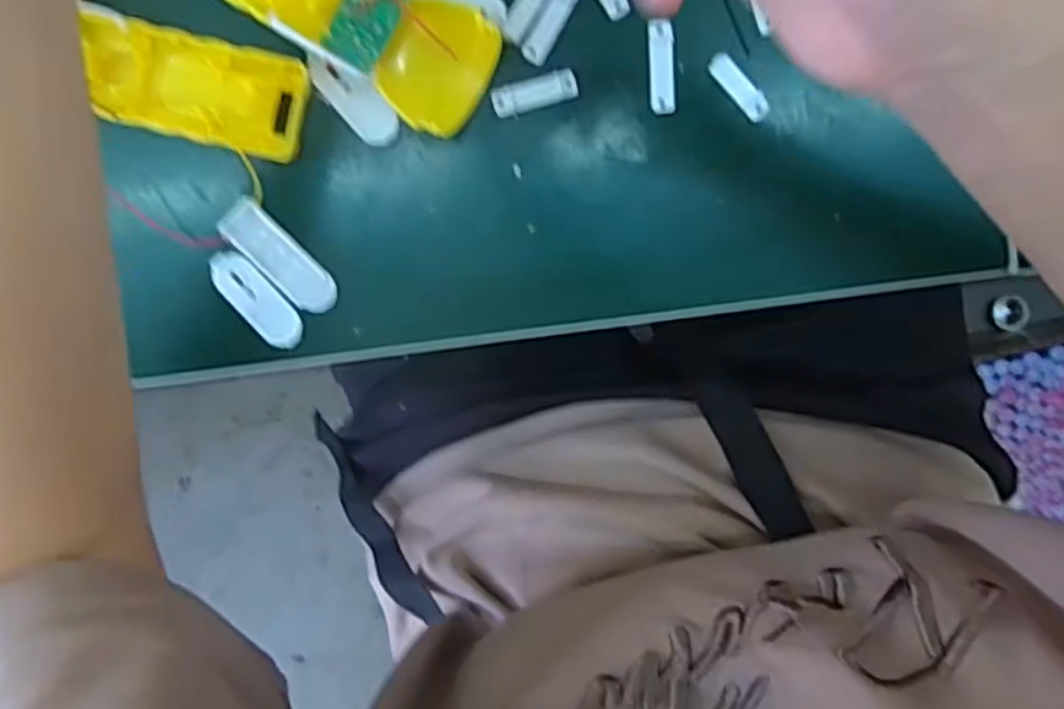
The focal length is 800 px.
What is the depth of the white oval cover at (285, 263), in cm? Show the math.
Edge pixels: (229, 210), (332, 308)
Real span: about 6.5 cm
Span in pixels = sqrt((332 - 229)^2 + (308 - 210)^2) = 142 px
Distance = focal length * real span / span in pixels = 800 * 6.5 / 142 = 36.6 cm
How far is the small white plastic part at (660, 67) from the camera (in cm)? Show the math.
Edge pixels: (660, 18), (663, 116)
Real span: about 4.2 cm
Span in pixels = sqrt((663 - 660)^2 + (116 - 18)^2) = 98 px
Distance = focal length * real span / span in pixels = 800 * 4.2 / 98 = 34.3 cm
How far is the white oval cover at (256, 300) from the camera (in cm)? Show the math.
Edge pixels: (212, 256), (297, 346)
Real span: about 5.8 cm
Span in pixels = sqrt((297 - 212)^2 + (346 - 256)^2) = 124 px
Distance = focal length * real span / span in pixels = 800 * 5.8 / 124 = 37.4 cm
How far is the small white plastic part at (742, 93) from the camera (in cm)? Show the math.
Edge pixels: (712, 57), (766, 118)
Real span: about 3.5 cm
Span in pixels = sqrt((766 - 712)^2 + (118 - 57)^2) = 81 px
Distance = focal length * real span / span in pixels = 800 * 3.5 / 81 = 34.6 cm
